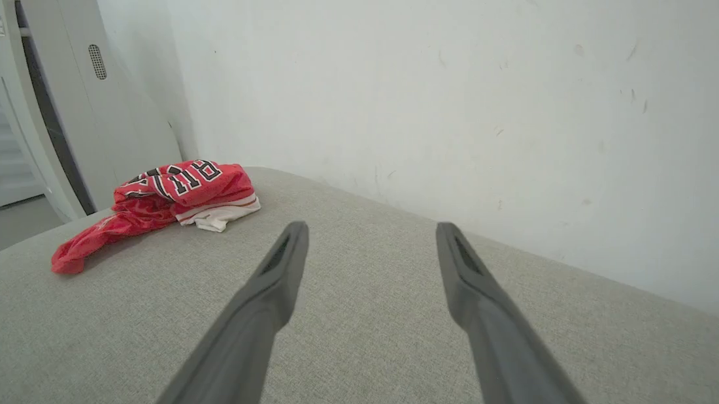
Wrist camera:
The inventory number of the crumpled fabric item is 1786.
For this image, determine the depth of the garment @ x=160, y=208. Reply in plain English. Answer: Roughly 0.428 m from the viewpoint.
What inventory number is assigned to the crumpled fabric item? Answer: 1786
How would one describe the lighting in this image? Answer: Soft, diffuse and fairly even
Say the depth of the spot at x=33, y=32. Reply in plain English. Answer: Maybe 0.701 m.
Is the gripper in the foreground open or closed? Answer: Open
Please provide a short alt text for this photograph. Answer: A crumpled red garment with lettering lies on a grey textured surface beside a white wall, viewed from behind two gripper fingers.
